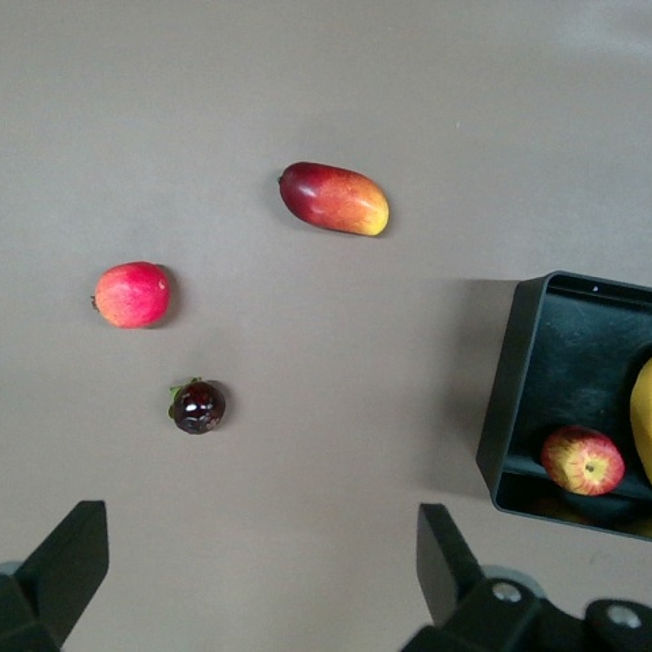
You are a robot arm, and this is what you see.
- Check whether the whole plain red fruit at pixel (132, 292) sits less than 20cm away from the jaw tips.
a: Yes
b: No
- b: No
